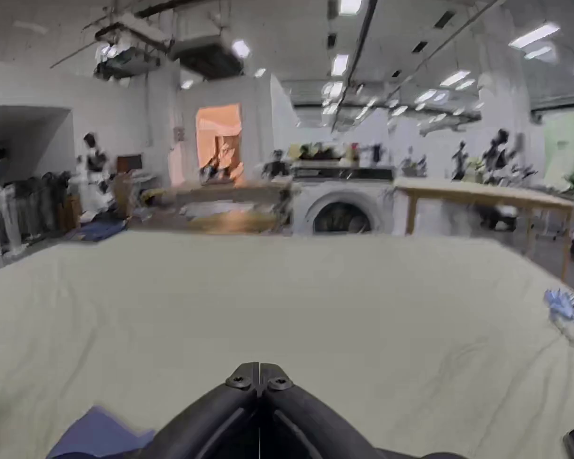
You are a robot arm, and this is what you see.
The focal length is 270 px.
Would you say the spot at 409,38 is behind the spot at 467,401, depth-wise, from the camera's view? yes
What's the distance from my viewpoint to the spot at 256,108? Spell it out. twenty feet
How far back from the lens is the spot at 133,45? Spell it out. fourteen feet
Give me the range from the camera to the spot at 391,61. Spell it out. twenty-four feet
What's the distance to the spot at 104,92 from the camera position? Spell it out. fourteen feet
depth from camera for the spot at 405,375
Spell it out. one foot
